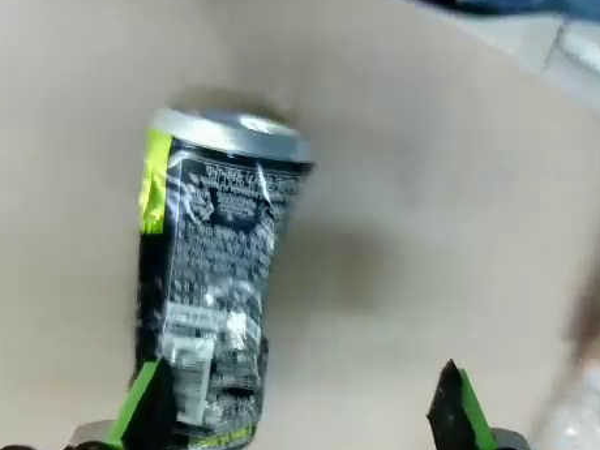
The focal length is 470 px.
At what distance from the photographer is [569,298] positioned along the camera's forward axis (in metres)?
0.21

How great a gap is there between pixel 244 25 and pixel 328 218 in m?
0.08

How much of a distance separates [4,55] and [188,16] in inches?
2.73

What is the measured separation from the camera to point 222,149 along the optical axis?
0.12 meters

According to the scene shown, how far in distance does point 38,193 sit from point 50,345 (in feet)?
0.22

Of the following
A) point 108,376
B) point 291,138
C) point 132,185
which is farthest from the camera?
point 108,376

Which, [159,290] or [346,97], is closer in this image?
[159,290]

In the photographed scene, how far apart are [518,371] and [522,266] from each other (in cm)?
6.1

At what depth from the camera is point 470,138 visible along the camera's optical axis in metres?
0.18

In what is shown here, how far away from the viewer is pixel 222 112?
0.16 m

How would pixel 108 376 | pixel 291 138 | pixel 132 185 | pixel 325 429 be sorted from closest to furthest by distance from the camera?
pixel 291 138
pixel 132 185
pixel 108 376
pixel 325 429

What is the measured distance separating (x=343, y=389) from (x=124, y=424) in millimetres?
123

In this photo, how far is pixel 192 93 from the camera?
0.516 feet

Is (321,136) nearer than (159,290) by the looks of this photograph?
No

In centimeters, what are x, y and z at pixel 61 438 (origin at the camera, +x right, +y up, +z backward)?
(-11.7, -10.5, -19.7)

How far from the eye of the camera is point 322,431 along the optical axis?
21.4 cm

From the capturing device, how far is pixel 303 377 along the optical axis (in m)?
0.20

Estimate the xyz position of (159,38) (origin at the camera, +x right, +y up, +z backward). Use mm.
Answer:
(-47, 65, -150)

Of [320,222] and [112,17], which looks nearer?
[112,17]

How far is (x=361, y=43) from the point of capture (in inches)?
6.30

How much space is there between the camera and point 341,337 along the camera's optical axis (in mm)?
197

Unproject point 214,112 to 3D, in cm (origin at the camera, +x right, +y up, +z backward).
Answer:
(-2.9, 3.9, -16.0)
